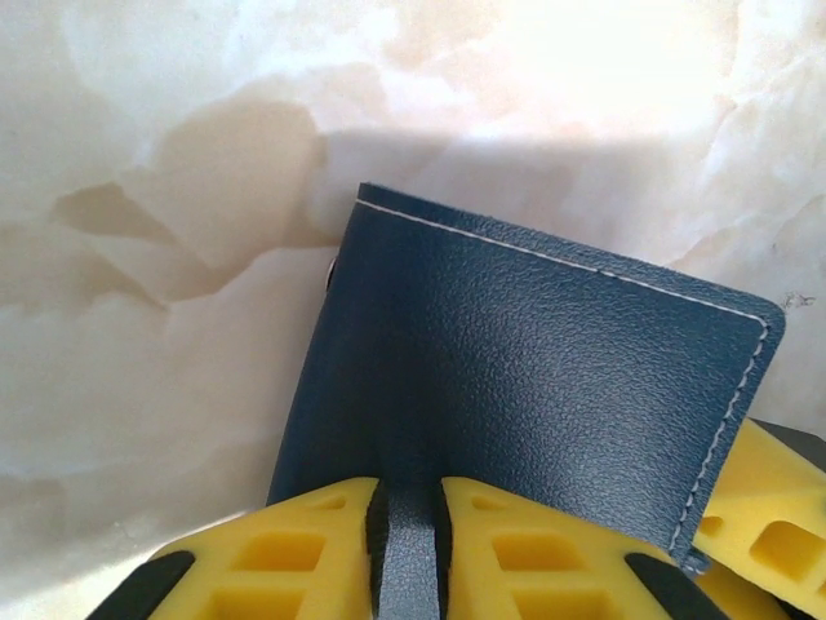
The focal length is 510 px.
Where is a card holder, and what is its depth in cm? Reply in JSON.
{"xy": [577, 377], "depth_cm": 8.6}
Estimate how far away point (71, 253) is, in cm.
7.3
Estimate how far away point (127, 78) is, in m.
0.070
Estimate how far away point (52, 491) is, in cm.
8.2
